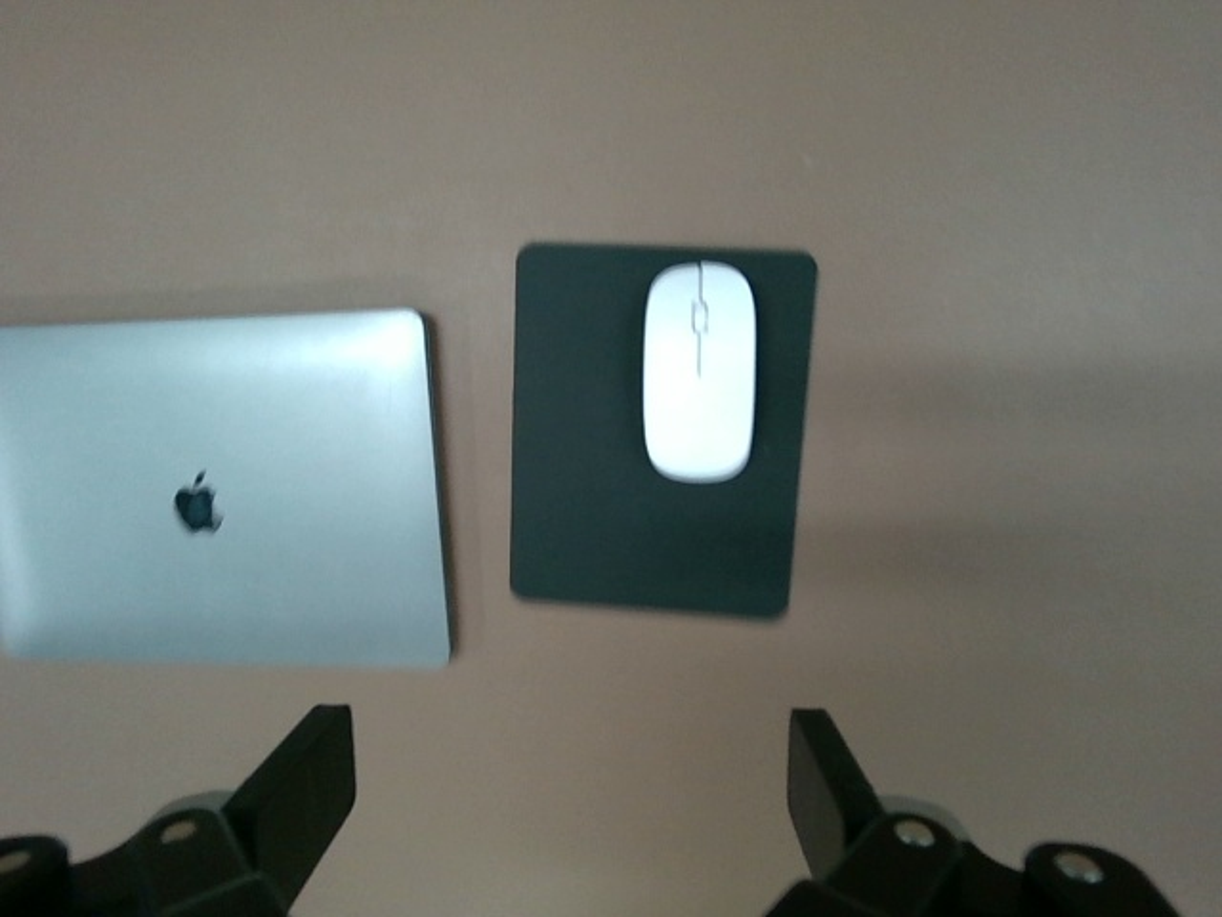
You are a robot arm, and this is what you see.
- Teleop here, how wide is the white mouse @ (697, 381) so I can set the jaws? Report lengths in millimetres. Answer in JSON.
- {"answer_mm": 58}
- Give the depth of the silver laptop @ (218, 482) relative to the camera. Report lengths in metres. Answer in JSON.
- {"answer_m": 0.446}
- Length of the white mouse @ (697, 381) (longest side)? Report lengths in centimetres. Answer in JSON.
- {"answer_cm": 11.7}
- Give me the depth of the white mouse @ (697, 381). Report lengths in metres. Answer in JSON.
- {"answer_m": 0.390}
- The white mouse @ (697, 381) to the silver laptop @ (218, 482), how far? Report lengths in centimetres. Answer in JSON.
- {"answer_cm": 29.5}
